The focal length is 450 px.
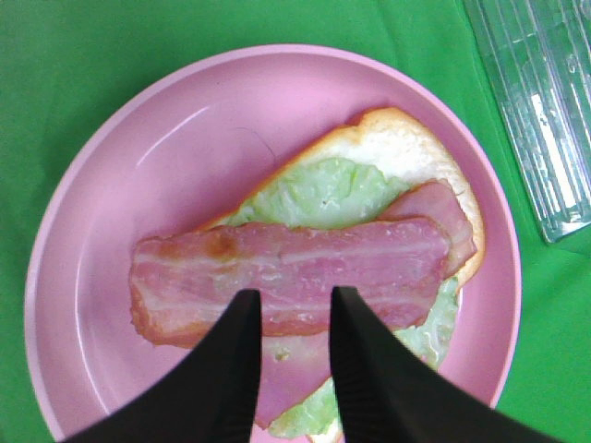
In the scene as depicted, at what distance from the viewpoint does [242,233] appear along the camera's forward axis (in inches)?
7.07

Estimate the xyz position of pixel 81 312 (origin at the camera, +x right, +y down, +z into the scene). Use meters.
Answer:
(-0.081, 0.043, 0.176)

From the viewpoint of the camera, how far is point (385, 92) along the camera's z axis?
204 mm

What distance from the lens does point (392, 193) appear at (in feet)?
0.66

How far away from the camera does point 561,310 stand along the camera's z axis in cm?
26.6

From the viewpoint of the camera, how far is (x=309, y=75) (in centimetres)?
19.7

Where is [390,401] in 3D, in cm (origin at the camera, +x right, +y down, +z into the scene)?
(1.4, 3.0, 6.9)

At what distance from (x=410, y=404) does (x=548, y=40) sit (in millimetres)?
264

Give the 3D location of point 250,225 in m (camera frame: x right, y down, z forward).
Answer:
(-0.017, 0.010, 0.180)

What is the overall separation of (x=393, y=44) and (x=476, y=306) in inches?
5.45

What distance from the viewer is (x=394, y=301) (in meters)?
0.20

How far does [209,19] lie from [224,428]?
18.5 cm

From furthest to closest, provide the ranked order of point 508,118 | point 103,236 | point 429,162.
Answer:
1. point 508,118
2. point 429,162
3. point 103,236

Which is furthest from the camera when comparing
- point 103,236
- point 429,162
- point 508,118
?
point 508,118

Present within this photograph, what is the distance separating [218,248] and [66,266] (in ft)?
0.18

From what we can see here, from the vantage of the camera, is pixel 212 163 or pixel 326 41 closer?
pixel 212 163

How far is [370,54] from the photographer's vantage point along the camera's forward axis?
0.23 m

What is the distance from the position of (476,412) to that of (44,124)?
0.18m

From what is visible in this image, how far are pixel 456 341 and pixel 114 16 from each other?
0.22 meters

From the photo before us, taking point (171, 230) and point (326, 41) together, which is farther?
point (326, 41)

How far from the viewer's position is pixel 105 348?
18.1 centimetres

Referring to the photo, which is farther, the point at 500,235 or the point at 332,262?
the point at 500,235

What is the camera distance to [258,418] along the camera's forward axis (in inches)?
7.08
